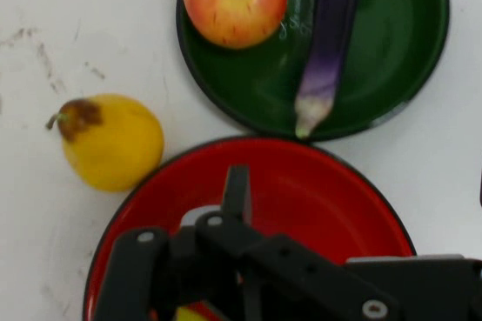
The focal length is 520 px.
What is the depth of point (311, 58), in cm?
41.5
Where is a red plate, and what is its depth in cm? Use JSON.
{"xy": [304, 187], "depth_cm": 41.1}
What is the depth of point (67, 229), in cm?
43.7
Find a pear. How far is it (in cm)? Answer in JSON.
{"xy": [113, 143], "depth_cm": 38.0}
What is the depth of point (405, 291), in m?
0.11
